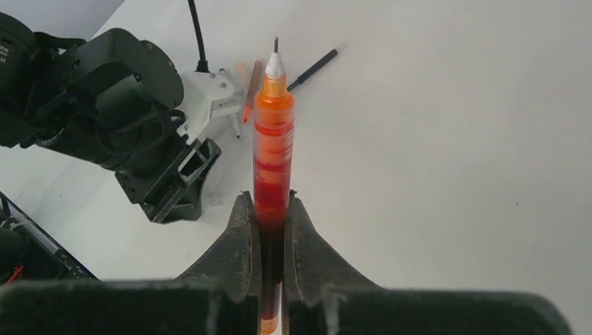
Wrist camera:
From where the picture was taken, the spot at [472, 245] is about 36 centimetres away.
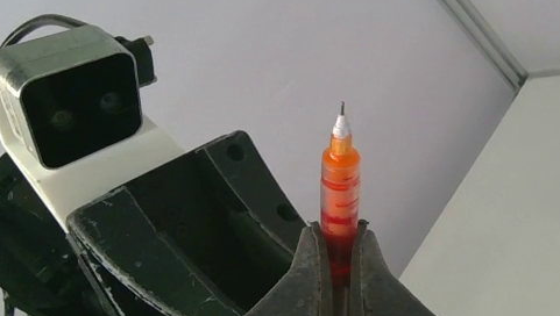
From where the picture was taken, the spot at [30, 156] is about 20 centimetres away.
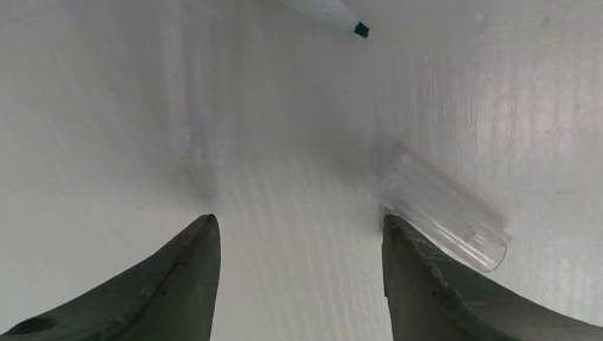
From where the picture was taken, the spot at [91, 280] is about 18 centimetres away.
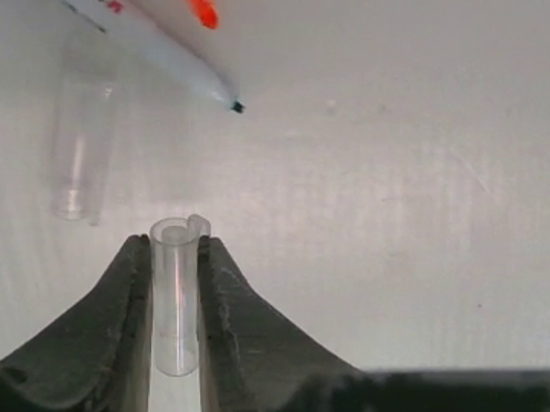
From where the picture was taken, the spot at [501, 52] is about 19 centimetres away.
